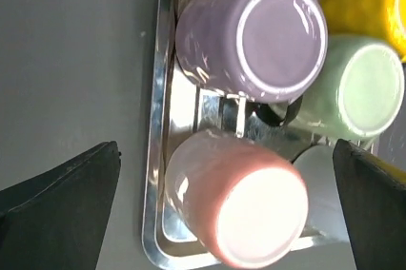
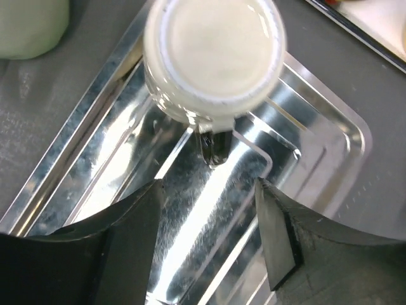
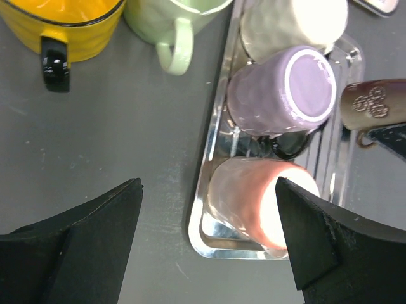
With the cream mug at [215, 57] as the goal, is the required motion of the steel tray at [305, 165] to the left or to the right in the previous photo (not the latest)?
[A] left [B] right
A

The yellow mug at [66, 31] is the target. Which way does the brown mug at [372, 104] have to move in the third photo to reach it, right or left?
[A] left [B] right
A

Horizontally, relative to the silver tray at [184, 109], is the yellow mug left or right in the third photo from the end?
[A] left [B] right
B

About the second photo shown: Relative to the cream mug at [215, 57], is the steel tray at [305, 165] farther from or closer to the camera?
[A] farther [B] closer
A

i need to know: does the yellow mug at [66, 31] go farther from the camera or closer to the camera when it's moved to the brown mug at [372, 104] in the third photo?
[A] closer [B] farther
B

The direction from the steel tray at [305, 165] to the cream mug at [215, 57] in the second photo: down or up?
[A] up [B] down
A

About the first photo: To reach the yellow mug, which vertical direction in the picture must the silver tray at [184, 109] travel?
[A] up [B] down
A

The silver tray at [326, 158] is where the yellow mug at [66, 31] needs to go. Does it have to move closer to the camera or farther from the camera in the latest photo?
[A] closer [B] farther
B

